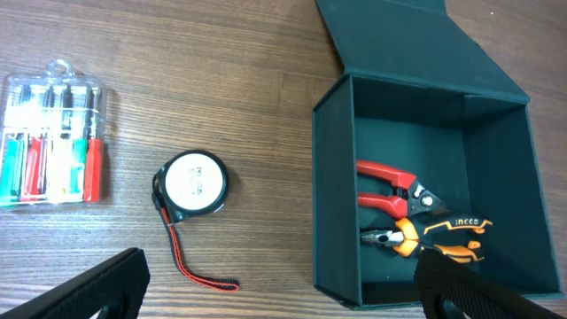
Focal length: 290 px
How far does pixel 106,28 lie from the point of view of this shot? Round it. Answer: The camera is 27 cm from pixel 106,28.
Tell me how far it is between the tape measure at 191,184 and pixel 106,28. Round it. Answer: About 18 cm.
How far from the camera would you say the tape measure at 191,184 is? Round it. Answer: About 23 cm.
